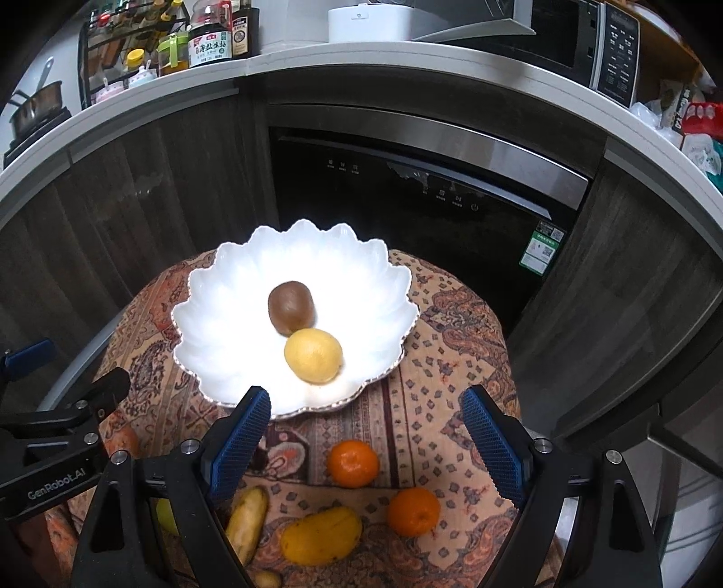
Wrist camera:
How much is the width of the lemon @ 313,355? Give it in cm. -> The lemon @ 313,355: about 6.3 cm.
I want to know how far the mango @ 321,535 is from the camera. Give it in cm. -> 17.2 cm, roughly.
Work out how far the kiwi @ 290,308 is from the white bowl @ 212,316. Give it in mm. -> It comes to 109 mm.
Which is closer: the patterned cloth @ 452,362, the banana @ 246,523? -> The closer one is the banana.
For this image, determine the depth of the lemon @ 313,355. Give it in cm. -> Depth: 26.7 cm.
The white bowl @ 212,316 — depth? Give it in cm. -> It's about 31.8 cm away.
